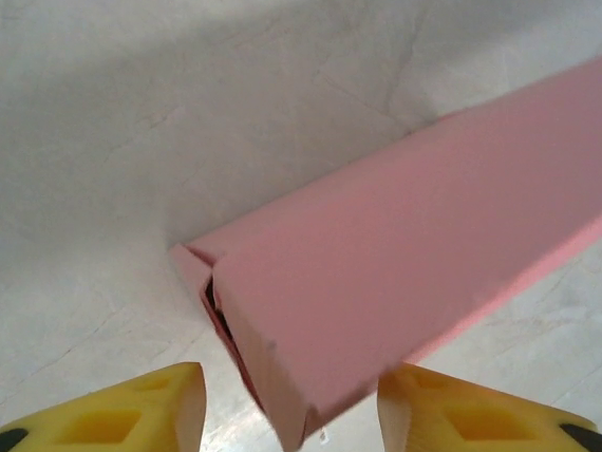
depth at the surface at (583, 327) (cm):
26.4
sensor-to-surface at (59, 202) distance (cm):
16.5
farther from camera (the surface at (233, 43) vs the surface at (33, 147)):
surface at (233, 43)
